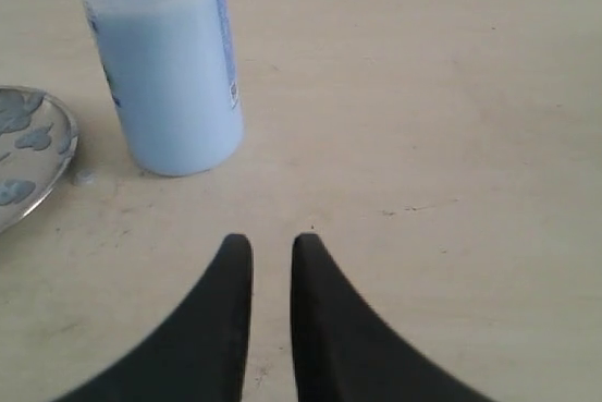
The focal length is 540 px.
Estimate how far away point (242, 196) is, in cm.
36.5
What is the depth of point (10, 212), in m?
0.37
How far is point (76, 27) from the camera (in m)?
0.59
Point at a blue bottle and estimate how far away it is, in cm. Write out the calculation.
Pixel: (168, 53)
Edges: (95, 38), (228, 13)
Span in pixels = √((228 − 95)² + (38 − 13)²) = 135 px
Physical span ≈ 8.2 cm
Distance from the camera = focal length × physical span / span in pixels = 540 × 8.2 / 135 = 32.8 cm
